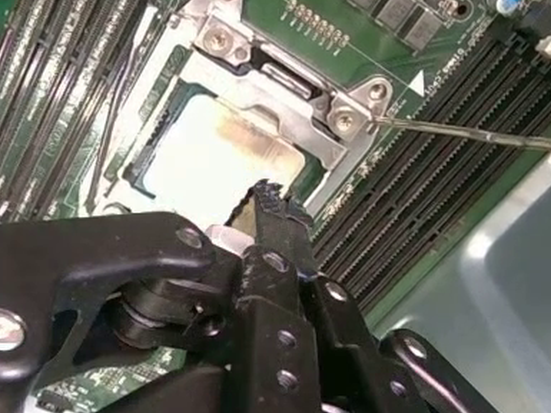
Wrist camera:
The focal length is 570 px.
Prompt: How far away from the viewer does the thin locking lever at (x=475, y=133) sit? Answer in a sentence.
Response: From the lens, the thin locking lever at (x=475, y=133) is about 7.6in away.

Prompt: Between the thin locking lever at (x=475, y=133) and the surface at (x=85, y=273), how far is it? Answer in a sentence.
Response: The segment joining the surface at (x=85, y=273) and the thin locking lever at (x=475, y=133) has a length of 5.8in.

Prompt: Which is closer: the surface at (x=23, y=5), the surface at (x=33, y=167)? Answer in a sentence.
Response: In the depth comparison of the surface at (x=23, y=5) and the surface at (x=33, y=167), the closer one is the surface at (x=23, y=5).

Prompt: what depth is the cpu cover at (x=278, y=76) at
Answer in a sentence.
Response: The z-distance from the camera to the cpu cover at (x=278, y=76) is 7.0in.

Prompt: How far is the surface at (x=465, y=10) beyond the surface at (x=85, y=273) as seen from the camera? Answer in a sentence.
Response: The camera's distance to the surface at (x=465, y=10) is greater than its distance to the surface at (x=85, y=273) by 3.6in.

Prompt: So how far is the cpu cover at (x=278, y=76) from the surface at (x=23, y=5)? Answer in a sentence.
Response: A straight line from the cpu cover at (x=278, y=76) to the surface at (x=23, y=5) would be 3.0in long.

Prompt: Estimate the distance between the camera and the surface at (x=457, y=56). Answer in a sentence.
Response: From where the picture was taken, the surface at (x=457, y=56) is about 7.2in away.

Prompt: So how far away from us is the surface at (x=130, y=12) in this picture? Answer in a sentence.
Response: The surface at (x=130, y=12) is at a depth of 6.6in.

